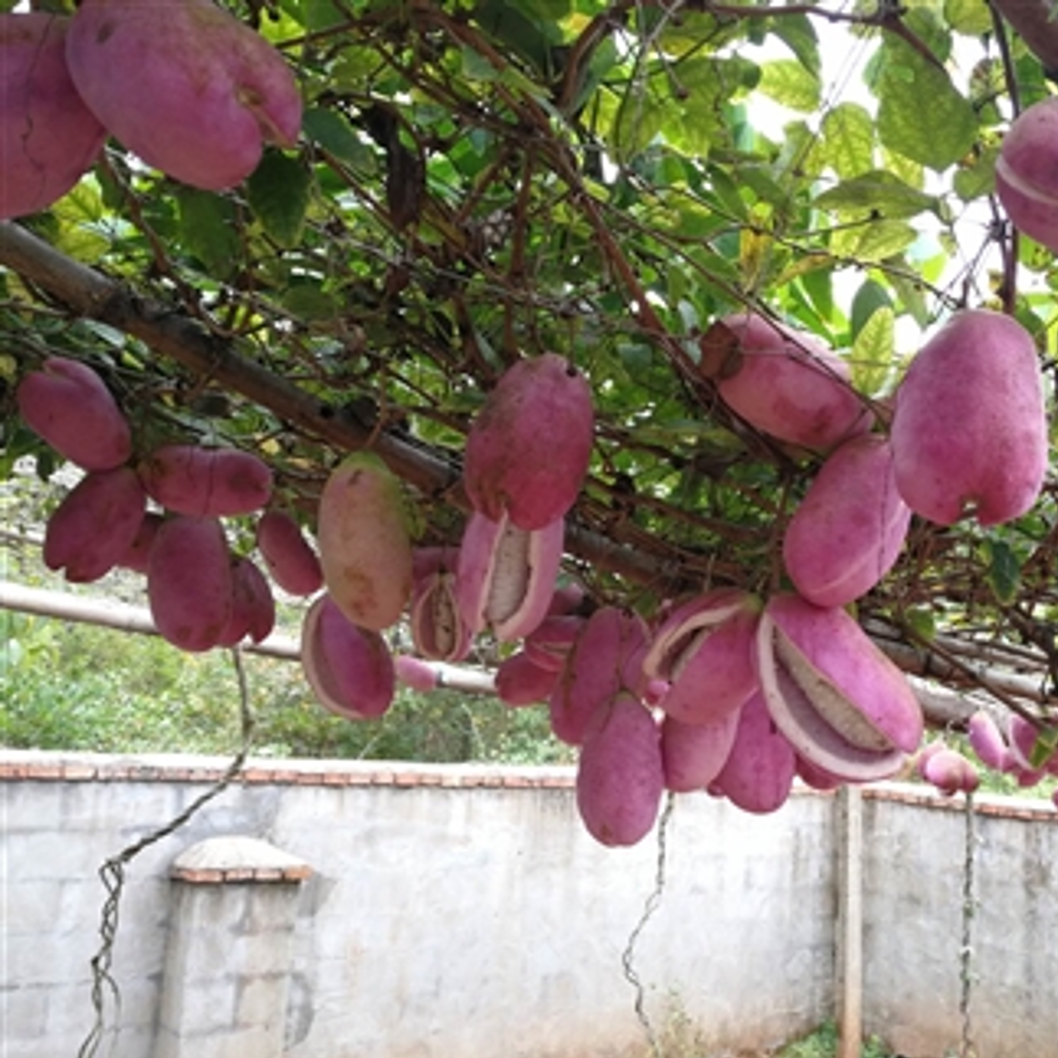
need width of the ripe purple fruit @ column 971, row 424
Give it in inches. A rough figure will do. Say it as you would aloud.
three inches

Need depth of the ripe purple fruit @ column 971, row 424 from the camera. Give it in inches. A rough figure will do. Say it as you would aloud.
thirty-five inches

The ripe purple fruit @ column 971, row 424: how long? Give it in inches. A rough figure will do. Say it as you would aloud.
four inches

